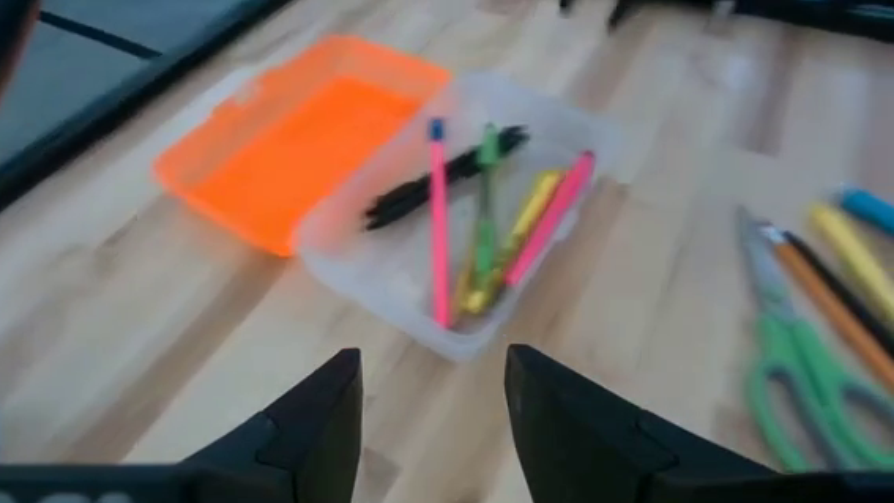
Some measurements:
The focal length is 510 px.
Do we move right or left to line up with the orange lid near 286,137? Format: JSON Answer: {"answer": "left"}
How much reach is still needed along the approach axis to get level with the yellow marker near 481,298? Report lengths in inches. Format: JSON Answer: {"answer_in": 7.5}
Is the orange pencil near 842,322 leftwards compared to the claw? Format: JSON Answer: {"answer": false}
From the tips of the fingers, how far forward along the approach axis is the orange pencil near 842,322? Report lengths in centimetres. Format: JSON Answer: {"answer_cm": 17.5}
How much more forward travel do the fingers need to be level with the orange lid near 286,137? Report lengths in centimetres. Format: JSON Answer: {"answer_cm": 33.3}
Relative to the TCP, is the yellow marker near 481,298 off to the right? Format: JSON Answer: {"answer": true}
